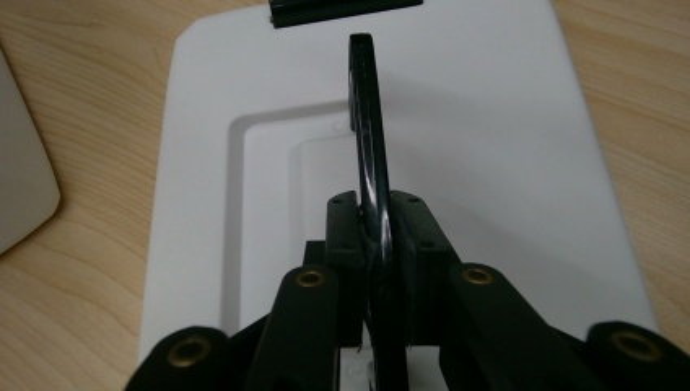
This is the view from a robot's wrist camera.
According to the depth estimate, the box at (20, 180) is 15.7cm from the camera.
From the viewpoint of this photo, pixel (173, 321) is 10.7cm away.
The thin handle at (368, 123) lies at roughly 9.2cm from the camera.
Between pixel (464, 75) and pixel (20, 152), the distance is 20.7cm.
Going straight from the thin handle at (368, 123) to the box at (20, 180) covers 16.5cm.
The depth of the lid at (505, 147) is 12.8cm.
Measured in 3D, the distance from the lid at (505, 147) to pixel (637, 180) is 6.3cm.
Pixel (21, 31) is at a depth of 22.6cm.
